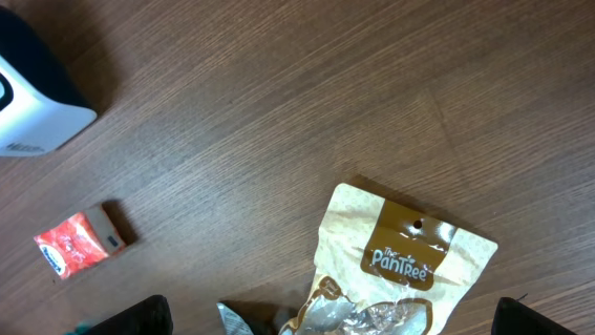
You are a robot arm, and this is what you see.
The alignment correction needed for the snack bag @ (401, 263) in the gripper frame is 5.9 cm right and 10.9 cm down.
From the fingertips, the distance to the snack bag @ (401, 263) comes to 20.9 cm.
